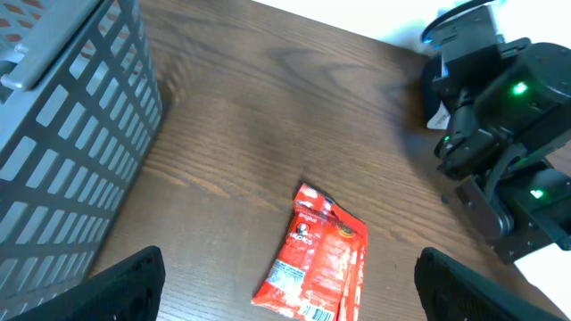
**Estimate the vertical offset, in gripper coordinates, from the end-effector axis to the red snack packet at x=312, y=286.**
down 22.9 cm

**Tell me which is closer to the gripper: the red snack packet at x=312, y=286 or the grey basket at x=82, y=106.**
grey basket

